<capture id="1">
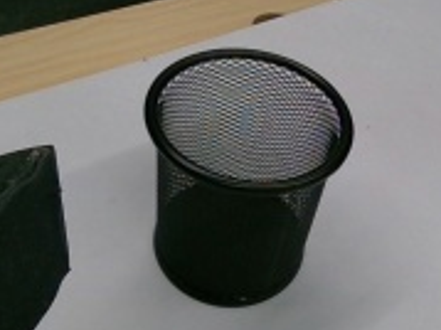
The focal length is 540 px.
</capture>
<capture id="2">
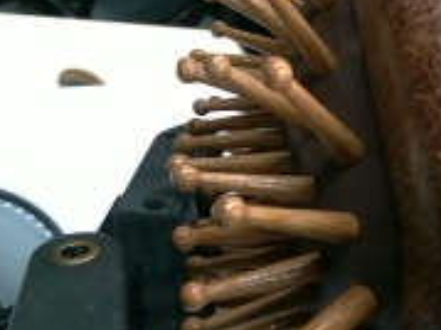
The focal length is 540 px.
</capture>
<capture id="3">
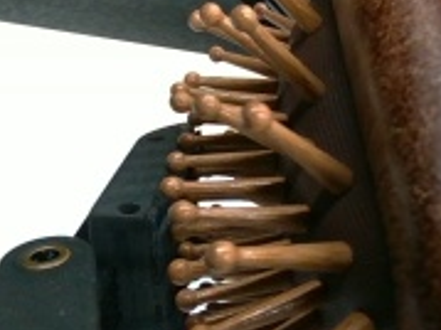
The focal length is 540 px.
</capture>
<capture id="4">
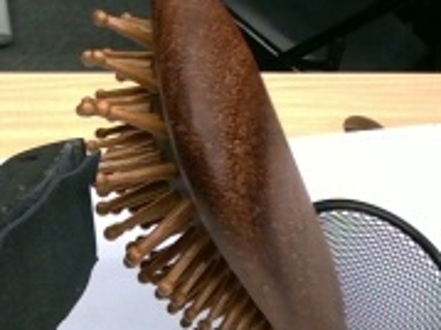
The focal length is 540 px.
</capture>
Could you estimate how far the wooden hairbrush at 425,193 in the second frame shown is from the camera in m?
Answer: About 0.062 m
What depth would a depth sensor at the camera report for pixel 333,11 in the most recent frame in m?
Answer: About 1.021 m
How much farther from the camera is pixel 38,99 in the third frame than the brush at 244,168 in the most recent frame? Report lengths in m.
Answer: 0.237 m
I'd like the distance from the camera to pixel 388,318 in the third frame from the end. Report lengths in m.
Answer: About 0.070 m
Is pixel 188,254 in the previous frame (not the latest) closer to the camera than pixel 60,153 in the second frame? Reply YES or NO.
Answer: YES
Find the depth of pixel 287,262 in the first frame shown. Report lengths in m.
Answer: About 0.265 m
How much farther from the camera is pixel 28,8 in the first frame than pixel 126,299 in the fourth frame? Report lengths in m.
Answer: 1.279 m
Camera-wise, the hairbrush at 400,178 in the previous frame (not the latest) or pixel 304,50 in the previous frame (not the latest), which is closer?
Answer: The hairbrush at 400,178 in the previous frame (not the latest)
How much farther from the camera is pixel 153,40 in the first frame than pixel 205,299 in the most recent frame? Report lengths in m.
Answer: 0.344 m
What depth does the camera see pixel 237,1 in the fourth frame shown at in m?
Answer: About 0.946 m
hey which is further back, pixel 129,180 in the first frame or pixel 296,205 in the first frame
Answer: Pixel 129,180 in the first frame
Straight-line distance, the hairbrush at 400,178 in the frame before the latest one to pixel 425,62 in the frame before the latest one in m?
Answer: About 0.015 m
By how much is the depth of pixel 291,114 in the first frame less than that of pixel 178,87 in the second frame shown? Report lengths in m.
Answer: 0.267 m
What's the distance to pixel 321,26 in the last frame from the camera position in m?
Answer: About 0.974 m
